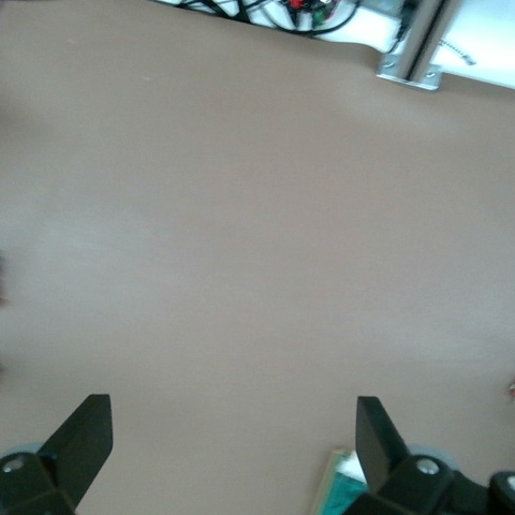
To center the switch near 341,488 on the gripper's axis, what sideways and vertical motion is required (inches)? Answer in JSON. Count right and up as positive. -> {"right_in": 3.8, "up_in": -8.0}
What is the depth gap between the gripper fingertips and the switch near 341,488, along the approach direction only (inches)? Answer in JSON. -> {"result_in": 10.2}
